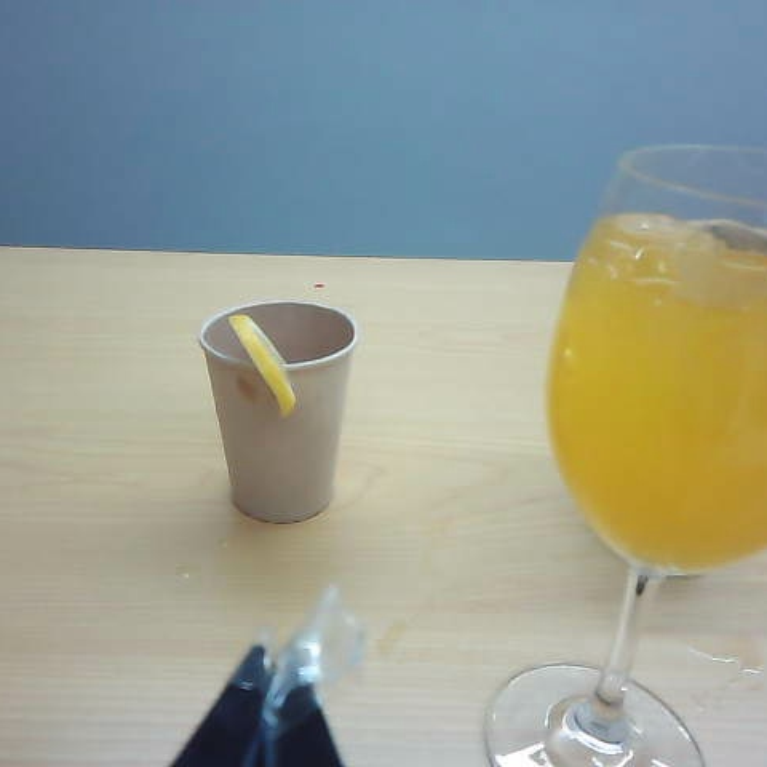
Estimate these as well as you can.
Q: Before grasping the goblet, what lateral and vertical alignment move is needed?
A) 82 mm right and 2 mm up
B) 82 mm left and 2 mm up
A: A
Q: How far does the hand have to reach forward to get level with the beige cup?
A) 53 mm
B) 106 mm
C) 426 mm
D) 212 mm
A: D
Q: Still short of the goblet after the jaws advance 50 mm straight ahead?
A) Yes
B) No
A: A
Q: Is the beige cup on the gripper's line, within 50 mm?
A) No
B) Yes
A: A
